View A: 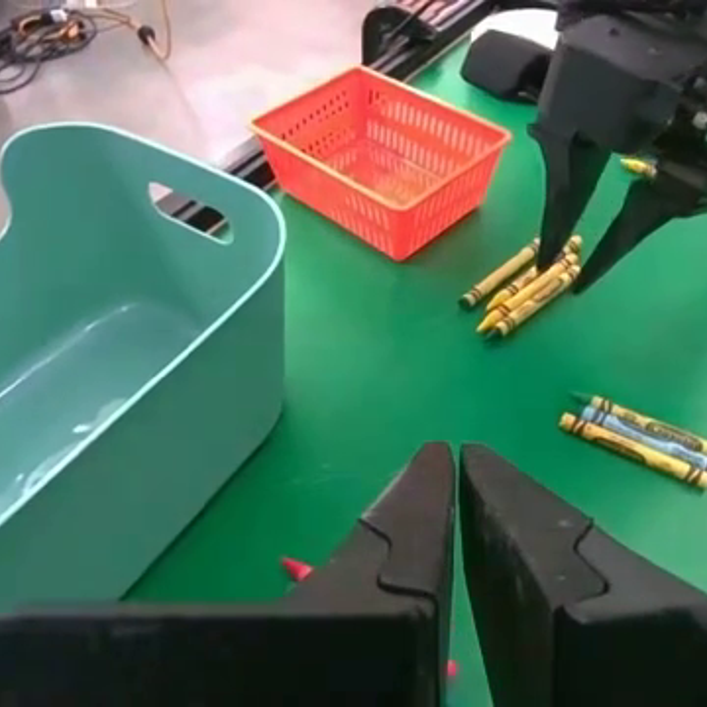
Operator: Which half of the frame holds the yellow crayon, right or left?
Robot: Right.
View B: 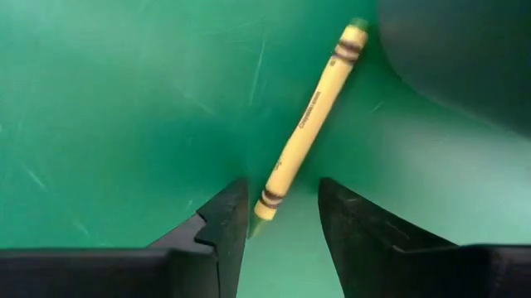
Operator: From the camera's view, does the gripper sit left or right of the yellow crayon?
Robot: Left.
